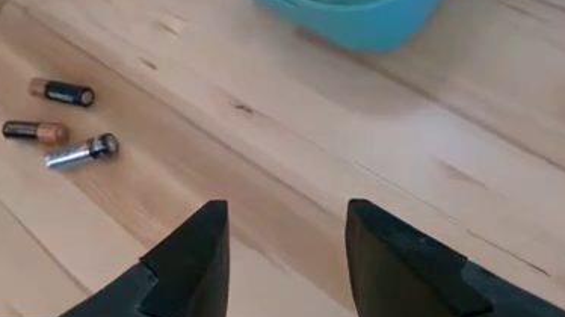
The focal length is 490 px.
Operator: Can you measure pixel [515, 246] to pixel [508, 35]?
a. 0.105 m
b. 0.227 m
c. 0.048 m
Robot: a.
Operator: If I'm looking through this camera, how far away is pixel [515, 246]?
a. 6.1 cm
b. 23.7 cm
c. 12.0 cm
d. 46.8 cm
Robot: b.
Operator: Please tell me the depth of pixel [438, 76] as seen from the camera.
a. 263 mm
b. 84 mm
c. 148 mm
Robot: a.
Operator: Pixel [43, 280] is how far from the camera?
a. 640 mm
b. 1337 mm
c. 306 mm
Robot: c.
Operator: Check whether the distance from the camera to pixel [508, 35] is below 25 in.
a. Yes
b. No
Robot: a.
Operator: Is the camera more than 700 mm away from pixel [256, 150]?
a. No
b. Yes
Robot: a.
